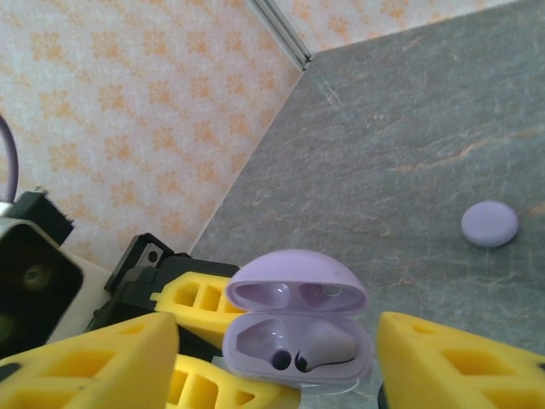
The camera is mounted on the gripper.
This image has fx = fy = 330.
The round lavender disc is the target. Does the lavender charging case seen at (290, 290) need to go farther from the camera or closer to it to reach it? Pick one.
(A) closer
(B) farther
B
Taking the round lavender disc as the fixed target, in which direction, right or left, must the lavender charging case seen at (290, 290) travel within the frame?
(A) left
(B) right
B
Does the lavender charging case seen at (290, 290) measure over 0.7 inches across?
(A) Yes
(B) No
A
